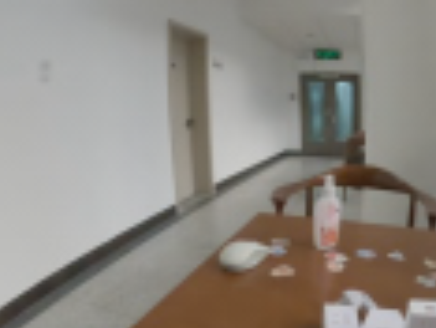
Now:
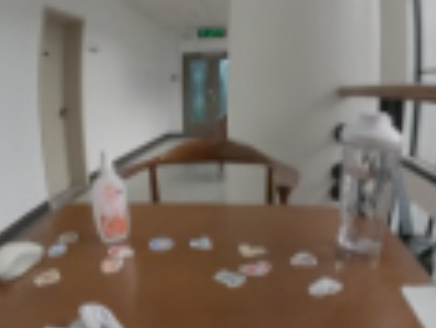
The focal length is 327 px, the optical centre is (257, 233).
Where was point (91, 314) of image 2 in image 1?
[353, 296]
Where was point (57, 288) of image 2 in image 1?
[294, 280]
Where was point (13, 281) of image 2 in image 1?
[245, 272]
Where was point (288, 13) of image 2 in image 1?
[421, 52]
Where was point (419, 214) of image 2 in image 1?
out of view
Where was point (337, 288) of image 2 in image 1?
out of view
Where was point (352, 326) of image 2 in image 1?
out of view
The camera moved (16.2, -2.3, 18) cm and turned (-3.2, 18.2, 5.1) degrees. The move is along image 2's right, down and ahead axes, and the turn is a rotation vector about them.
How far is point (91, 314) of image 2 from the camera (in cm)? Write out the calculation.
Same point in image 1: (353, 296)
Lens distortion: too large to triangulate
Depth ≈ 28.5 cm
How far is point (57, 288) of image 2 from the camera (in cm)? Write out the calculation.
Same point in image 1: (294, 280)
Lens distortion: too large to triangulate
Depth ≈ 37.0 cm
